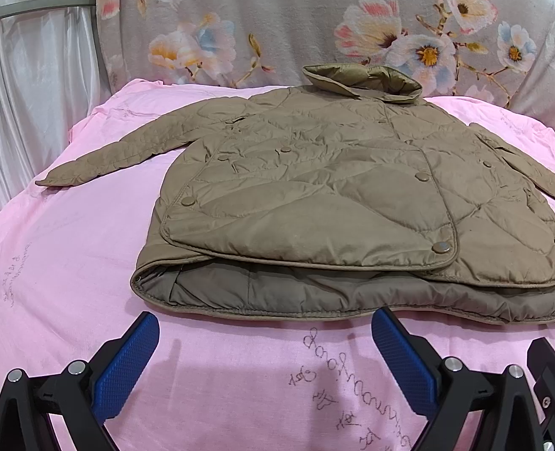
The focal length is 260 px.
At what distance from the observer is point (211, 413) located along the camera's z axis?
107 mm

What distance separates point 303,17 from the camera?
0.49 m

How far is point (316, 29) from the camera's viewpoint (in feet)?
1.70

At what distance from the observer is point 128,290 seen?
6.85 inches

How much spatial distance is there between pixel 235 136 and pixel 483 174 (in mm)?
326

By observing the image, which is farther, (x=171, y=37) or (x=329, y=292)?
(x=171, y=37)

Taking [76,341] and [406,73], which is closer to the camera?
[76,341]

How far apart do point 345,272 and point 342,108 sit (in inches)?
15.44

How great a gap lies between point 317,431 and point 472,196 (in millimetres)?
228

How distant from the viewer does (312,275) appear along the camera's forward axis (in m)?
0.14

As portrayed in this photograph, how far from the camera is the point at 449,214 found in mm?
166

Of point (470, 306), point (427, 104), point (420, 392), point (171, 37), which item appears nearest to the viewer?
point (420, 392)

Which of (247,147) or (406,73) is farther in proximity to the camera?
(406,73)

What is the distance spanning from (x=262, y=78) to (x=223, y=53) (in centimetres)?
13.5

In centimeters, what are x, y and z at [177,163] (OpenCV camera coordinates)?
(-11.8, -7.5, 28.7)

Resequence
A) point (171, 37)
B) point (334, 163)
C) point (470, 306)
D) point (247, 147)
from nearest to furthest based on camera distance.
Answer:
1. point (470, 306)
2. point (334, 163)
3. point (247, 147)
4. point (171, 37)

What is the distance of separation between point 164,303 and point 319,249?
0.10 metres

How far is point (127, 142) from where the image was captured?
418 millimetres

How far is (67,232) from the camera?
23.7 centimetres

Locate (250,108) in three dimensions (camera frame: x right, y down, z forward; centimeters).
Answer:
(-4.8, -21.6, 44.7)

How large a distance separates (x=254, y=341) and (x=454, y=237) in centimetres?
14.7

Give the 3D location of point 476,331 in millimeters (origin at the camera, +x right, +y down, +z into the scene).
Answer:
(135, 69, 125)

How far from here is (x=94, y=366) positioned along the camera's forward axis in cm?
6.0
